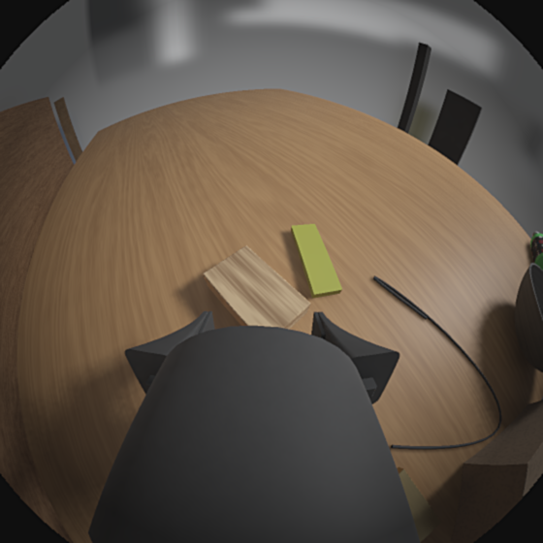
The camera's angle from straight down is 35°.
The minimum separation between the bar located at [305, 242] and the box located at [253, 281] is 1.4 centimetres.
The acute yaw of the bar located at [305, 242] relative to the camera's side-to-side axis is 80°.
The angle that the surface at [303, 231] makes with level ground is 0°.
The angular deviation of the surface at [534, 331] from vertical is 21°.
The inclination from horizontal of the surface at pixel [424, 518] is 0°.
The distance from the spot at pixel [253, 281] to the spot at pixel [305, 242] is 7.0 centimetres.
